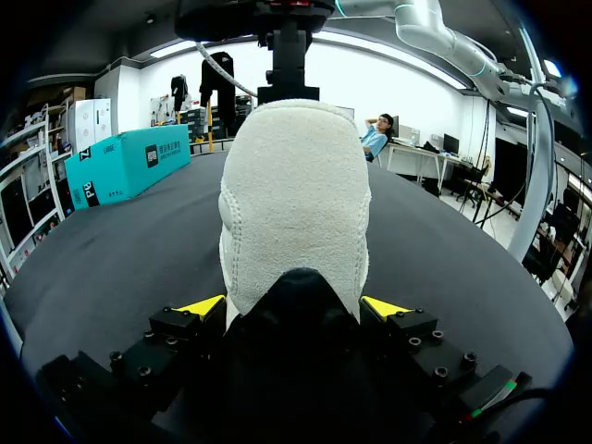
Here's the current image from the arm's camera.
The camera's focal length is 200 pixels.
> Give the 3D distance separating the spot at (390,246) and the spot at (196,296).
roughly 19.3 centimeters
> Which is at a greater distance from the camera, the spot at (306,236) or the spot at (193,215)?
the spot at (193,215)
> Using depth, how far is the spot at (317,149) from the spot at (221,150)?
roughly 342.9 centimeters
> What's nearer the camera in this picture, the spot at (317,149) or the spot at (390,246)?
the spot at (317,149)
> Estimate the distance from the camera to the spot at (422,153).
roughly 267.1 centimeters
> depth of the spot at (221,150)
roughly 300.3 centimeters
